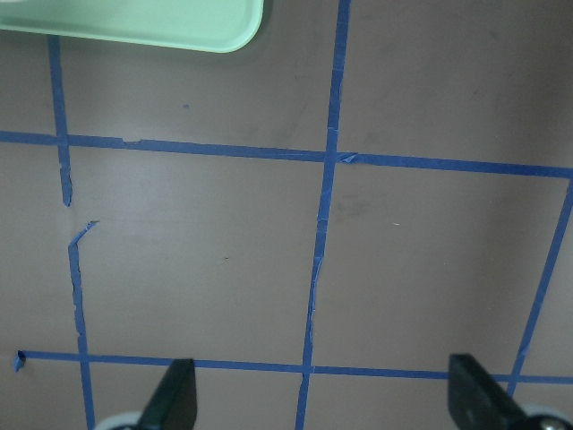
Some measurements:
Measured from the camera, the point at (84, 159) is 379mm away.
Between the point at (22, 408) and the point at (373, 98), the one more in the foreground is the point at (373, 98).
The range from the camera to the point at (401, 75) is 361mm.
